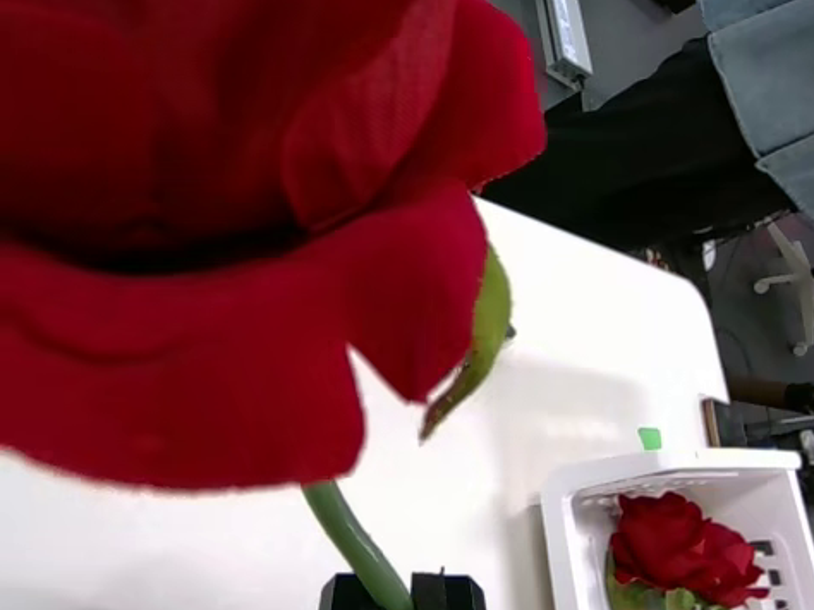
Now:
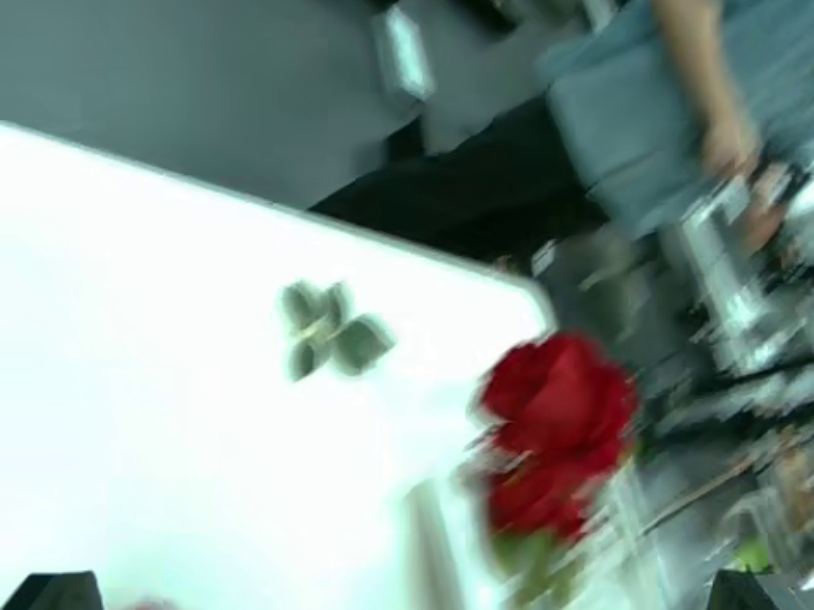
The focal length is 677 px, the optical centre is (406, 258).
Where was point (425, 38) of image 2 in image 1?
[589, 10]
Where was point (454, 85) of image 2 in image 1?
[619, 61]
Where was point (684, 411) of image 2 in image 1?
out of view
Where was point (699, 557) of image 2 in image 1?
out of view
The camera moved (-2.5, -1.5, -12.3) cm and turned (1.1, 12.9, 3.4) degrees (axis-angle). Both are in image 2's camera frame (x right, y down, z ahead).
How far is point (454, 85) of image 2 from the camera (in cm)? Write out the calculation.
Match in image 1: (619, 61)
Lens distortion: small
Corrected for the turn = (619, 61) rotated by (-1.1, -12.9, -3.4) degrees = (449, 76)
Parallax in y = 76 - 85 = -9 px, too small to triangulate
Depth by eye ~ 312.6 cm
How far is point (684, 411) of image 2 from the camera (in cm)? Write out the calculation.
Match in image 1: out of view, so can't triangulate
Depth by eye ~ 113.0 cm
